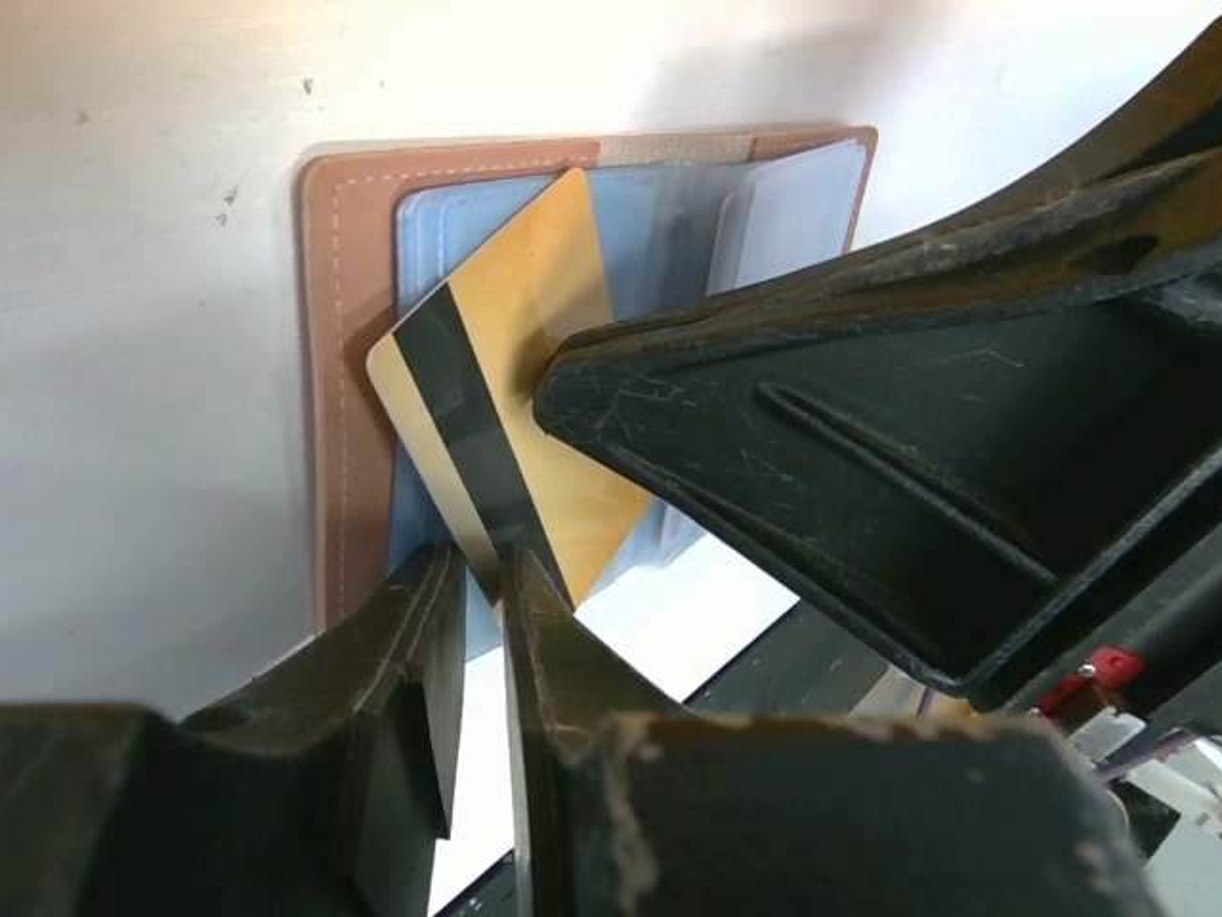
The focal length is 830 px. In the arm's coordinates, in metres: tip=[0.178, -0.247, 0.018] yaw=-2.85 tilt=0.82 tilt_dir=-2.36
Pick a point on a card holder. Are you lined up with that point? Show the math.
Card holder: pixel (346, 285)
Spot straight below the gripper: (440, 532)
Offset right in the picture ≈ -0.018 m
Offset up in the picture ≈ 0.052 m
Picture right, in the arm's axes = (cos(yaw), sin(yaw)) = (cos(-2.85), sin(-2.85)) = (-0.958, -0.287)
Picture up, in the arm's axes = (-sin(yaw), cos(yaw)) = (0.287, -0.958)
Move = offset right × picture right + offset up × picture up = -0.018 × (-0.958, -0.287) + 0.052 × (0.287, -0.958) = (0.032, -0.045) m
New position = tip + move = (0.178, -0.247) + (0.032, -0.045) = (0.210, -0.292) m
Length of the move = √(0.032² + (-0.045)²) = 0.055 m
Lined up (within 0.02 m)? 0.055 ≥ 0.02, so no
